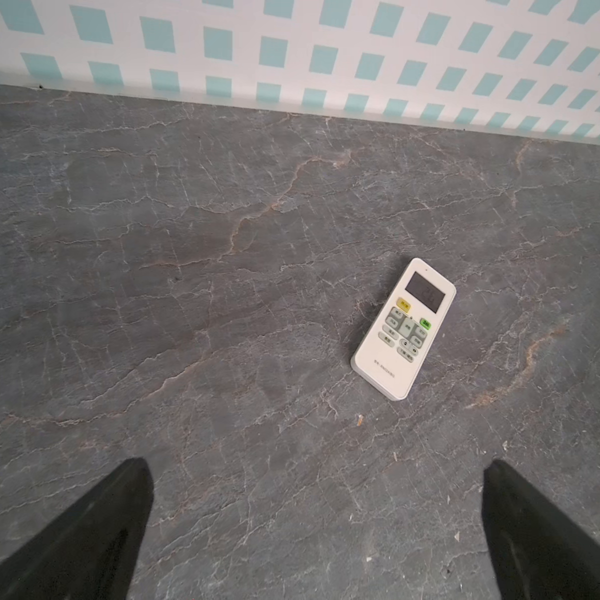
- How far do I need to slide sideways to line up with the white remote control at (x=394, y=346)?
- Right 7.6 centimeters
- how far forward along the approach axis is the white remote control at (x=394, y=346) relative to the finger tips
- 18.5 centimeters
